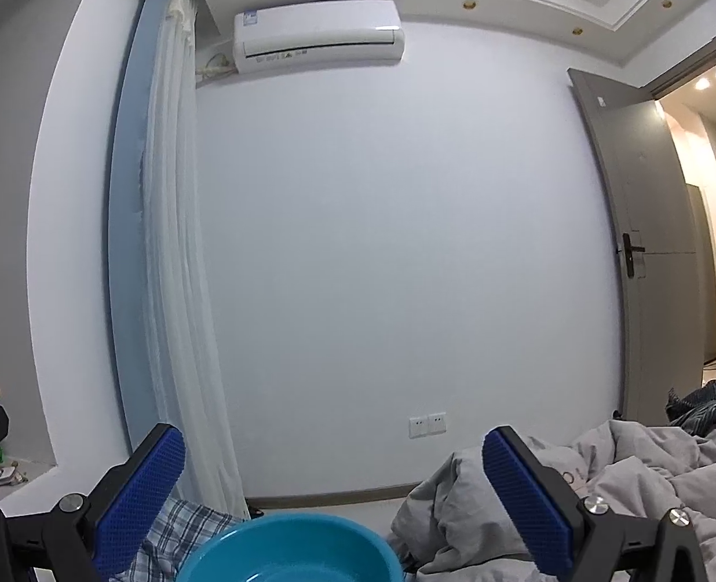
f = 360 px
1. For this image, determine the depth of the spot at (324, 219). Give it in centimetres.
148 cm
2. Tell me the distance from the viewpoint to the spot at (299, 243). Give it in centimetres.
147 cm
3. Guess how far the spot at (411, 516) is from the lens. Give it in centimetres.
50 cm
